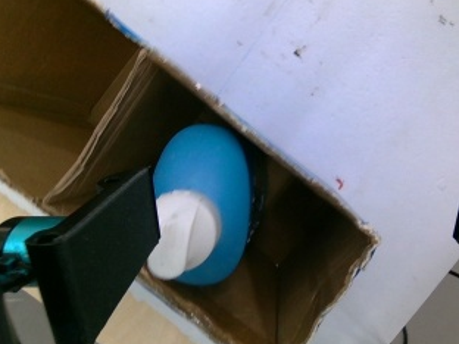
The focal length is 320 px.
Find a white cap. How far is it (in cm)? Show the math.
Position in the image: (190, 222)
Opposite edges: (180, 273), (191, 192)
Size in pixels = √((191 − 180)² + (273 − 192)²) = 82 px
True size ≈ 3.3 cm
Distance from the camera = focal length × true size ÷ size in pixels = 320 × 3.3 ÷ 82 = 12.9 cm
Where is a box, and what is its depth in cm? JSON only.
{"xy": [80, 105], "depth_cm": 30.0}
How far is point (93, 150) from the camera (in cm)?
16.3
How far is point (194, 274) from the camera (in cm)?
15.6
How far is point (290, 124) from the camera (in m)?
0.320
